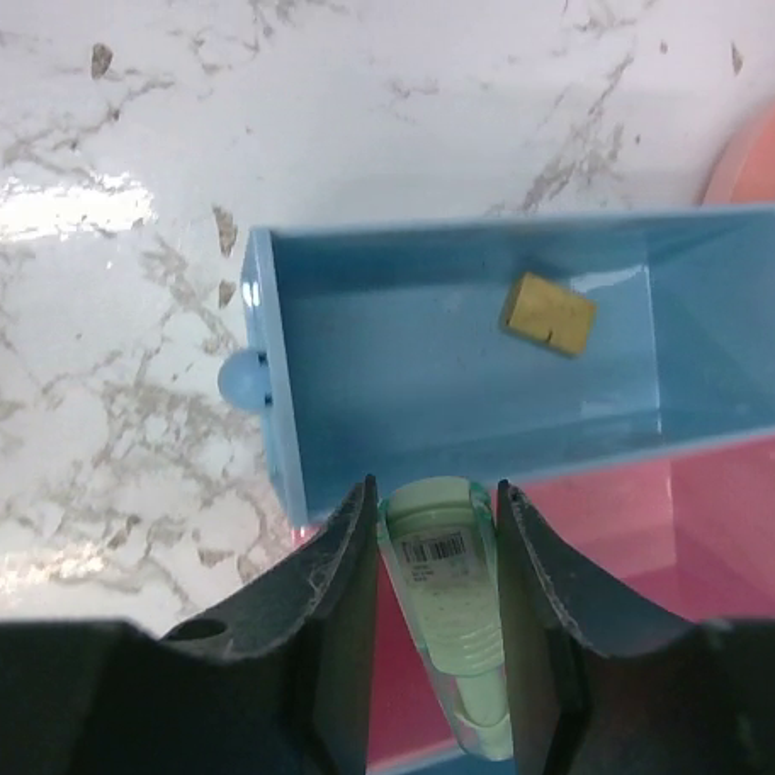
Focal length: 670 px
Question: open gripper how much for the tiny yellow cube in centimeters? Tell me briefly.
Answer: Around 2.3 centimeters across.

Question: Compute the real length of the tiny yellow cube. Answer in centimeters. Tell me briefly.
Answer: Around 3.4 centimeters long.

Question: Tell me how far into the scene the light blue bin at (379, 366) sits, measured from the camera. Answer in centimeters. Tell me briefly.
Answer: 24.5 centimeters from the camera.

